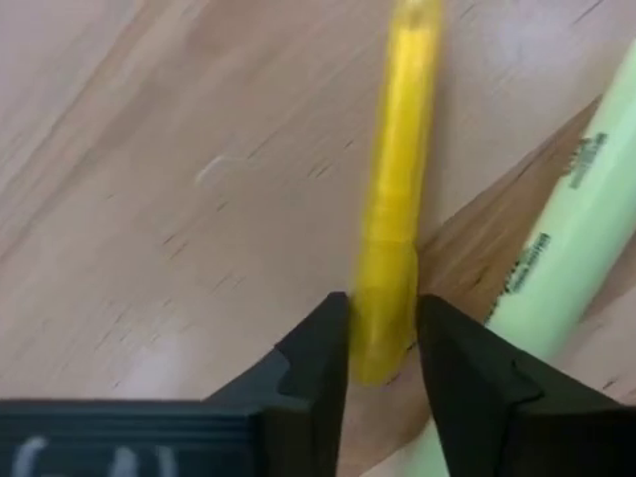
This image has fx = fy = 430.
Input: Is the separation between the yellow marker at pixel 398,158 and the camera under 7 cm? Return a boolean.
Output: False
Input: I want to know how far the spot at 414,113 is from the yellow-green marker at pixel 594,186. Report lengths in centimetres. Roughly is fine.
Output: 4 cm
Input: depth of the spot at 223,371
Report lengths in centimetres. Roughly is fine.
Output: 11 cm
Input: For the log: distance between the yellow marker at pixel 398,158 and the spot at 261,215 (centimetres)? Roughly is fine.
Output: 3 cm
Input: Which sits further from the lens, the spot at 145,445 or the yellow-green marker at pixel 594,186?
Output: The yellow-green marker at pixel 594,186
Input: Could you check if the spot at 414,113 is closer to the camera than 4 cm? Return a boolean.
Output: False
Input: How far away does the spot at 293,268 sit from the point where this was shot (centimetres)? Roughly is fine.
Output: 10 cm
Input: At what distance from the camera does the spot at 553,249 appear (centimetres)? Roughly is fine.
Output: 9 cm
